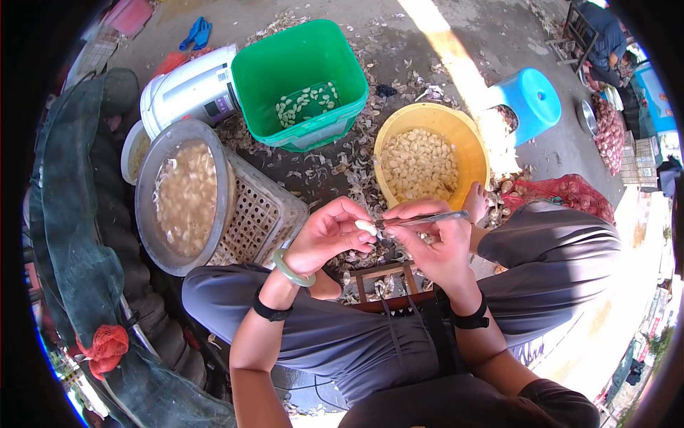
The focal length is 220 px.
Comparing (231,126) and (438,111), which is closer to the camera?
(438,111)

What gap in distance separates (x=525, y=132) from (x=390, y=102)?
0.575m

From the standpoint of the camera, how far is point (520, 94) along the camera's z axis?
1.691ft

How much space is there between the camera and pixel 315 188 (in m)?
0.771

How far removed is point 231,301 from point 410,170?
0.660 m

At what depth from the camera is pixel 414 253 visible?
0.233 metres

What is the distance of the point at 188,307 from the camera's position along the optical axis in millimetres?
309

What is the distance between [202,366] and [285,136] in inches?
35.74

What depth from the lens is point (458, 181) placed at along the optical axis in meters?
0.731

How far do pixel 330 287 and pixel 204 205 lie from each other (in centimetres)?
45.4

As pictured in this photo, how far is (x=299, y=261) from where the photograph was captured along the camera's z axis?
0.884ft

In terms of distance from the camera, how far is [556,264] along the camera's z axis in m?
0.246

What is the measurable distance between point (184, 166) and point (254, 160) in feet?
1.173

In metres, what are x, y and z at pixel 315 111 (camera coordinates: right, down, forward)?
(-0.152, -0.424, 0.727)

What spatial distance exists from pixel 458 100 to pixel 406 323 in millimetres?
889

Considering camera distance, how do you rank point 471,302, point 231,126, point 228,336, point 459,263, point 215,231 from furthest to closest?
point 231,126
point 215,231
point 228,336
point 471,302
point 459,263

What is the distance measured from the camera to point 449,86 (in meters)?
0.757

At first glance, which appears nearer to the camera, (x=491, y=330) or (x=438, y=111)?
(x=491, y=330)

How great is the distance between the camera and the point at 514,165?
771 mm

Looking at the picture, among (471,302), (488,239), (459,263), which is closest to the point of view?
(459,263)

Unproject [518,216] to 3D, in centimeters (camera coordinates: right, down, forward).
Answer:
(37.4, -2.2, 40.3)

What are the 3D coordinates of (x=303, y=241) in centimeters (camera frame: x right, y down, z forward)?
(-6.8, 2.0, 27.4)

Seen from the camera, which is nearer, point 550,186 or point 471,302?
point 471,302
